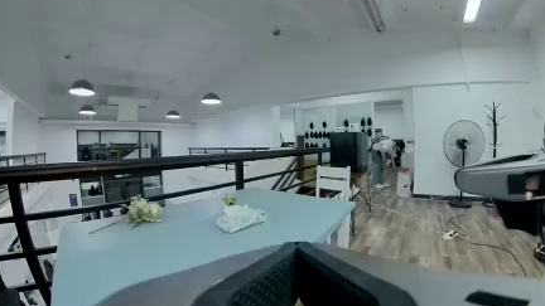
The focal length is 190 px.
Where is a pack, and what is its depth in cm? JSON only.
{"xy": [239, 219], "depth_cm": 68.1}
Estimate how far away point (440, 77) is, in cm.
282.4
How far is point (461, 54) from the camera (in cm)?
257.6
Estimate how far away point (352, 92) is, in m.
3.791
